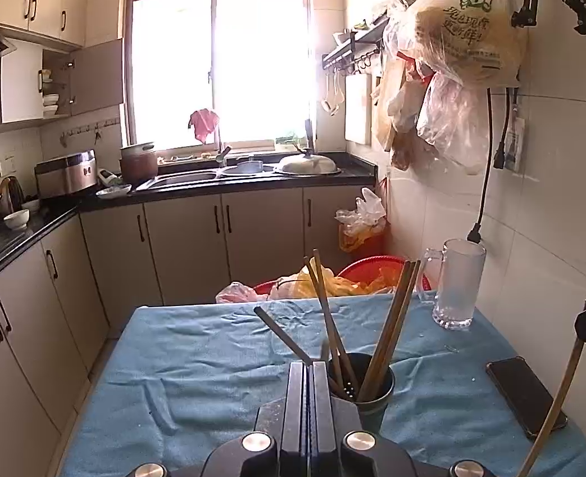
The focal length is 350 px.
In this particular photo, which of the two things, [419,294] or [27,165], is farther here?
[27,165]

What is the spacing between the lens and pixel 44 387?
3.222 ft

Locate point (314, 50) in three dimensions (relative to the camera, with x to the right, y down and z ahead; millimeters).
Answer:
(117, -1129, 1846)

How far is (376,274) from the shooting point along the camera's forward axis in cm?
110.7

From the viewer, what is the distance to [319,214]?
1.614 meters

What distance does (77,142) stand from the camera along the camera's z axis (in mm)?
1833

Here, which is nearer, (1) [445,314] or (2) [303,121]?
(1) [445,314]

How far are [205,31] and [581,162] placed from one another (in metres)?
2.095

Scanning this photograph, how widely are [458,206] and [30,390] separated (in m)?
1.550

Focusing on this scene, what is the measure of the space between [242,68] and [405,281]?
1975 mm

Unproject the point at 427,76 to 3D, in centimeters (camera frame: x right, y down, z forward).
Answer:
(33.9, -43.3, 78.3)

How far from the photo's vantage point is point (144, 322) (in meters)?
0.625

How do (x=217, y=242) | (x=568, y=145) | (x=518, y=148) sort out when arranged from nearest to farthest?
(x=568, y=145) < (x=518, y=148) < (x=217, y=242)

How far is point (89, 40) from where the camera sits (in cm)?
162.8

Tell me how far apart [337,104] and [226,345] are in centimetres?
163.5

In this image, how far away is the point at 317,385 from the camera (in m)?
0.104

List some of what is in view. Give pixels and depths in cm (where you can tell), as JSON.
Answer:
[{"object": "dark cup", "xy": [375, 385], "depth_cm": 35.4}, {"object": "glass mug", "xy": [460, 281]}, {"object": "phone", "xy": [525, 403], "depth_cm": 37.8}, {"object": "basin", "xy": [375, 268], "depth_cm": 111.1}, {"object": "cloth-covered worktop", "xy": [198, 374], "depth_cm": 48.9}]

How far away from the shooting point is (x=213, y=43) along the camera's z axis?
1.859m
